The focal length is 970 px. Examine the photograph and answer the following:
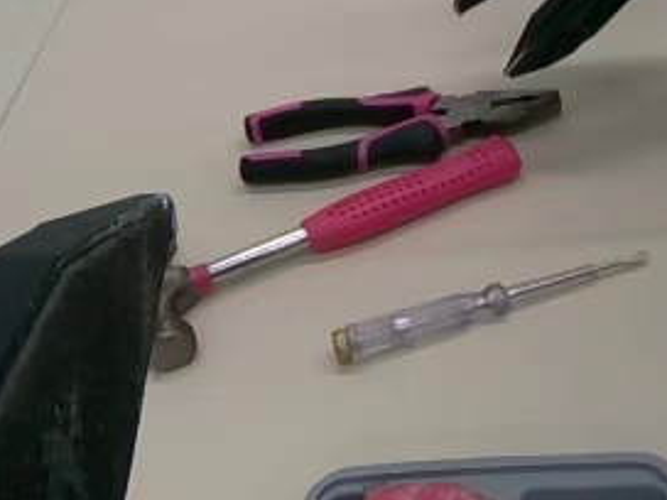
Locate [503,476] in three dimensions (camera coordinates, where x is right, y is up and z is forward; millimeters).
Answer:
(53, -70, 304)

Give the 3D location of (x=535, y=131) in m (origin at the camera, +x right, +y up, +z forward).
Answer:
(0.096, 0.056, 0.447)

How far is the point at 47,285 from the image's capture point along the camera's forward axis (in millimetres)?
76

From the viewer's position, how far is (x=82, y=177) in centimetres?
47.9

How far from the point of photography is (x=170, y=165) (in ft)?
1.55

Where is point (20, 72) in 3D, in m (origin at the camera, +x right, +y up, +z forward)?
(-0.177, 0.102, 0.556)

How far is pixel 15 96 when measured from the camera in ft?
1.77

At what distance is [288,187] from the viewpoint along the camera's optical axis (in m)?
0.45

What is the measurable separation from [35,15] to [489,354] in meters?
0.39

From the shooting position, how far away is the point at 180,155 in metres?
0.48

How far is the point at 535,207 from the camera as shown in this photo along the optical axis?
0.41 m

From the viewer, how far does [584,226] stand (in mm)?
399

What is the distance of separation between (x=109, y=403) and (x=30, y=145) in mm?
446

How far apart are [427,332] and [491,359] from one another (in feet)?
0.09

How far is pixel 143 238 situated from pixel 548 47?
336mm

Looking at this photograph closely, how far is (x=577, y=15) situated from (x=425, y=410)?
17.4 centimetres

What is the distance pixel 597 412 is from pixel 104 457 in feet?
0.92

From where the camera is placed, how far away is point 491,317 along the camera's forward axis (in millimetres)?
375
